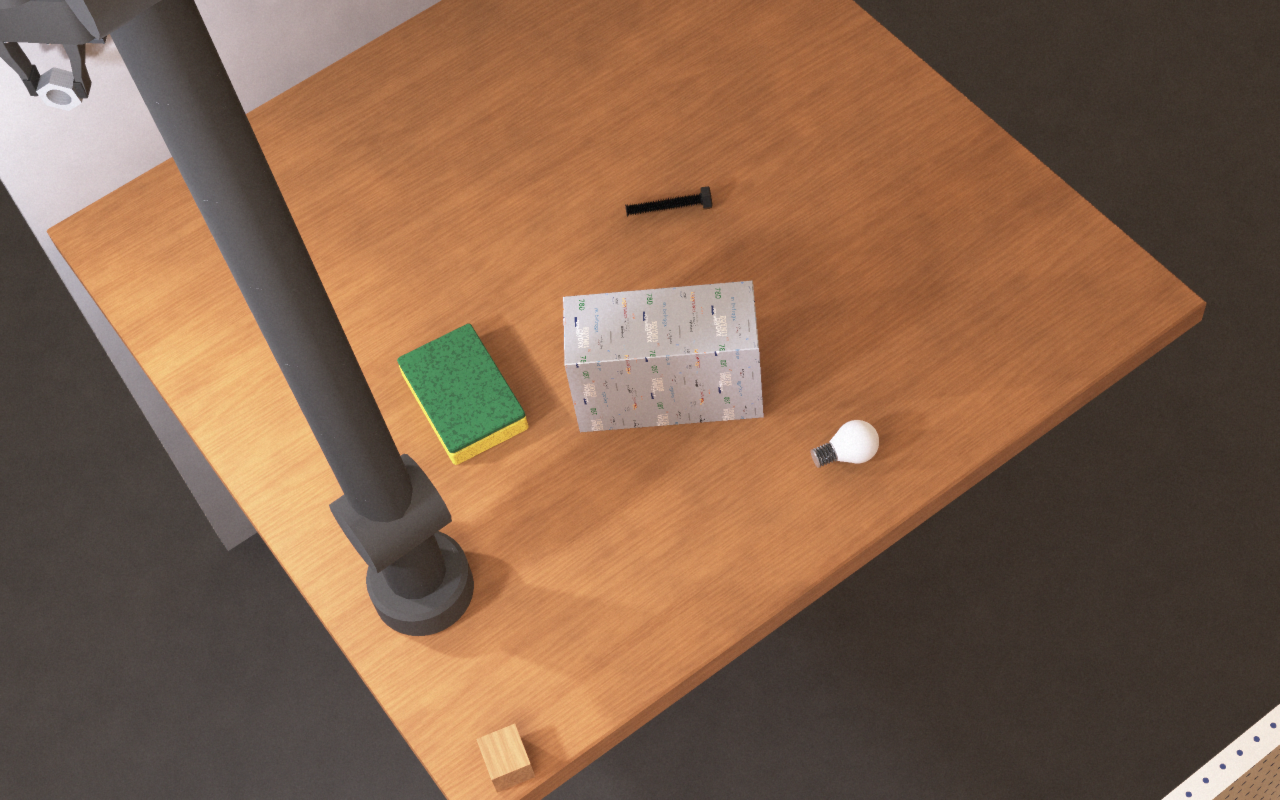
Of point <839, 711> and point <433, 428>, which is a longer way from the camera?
point <839, 711>
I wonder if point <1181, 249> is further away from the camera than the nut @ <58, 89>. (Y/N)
Y
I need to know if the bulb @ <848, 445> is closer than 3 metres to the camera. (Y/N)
Y
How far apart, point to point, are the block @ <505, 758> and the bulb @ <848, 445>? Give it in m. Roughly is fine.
0.4
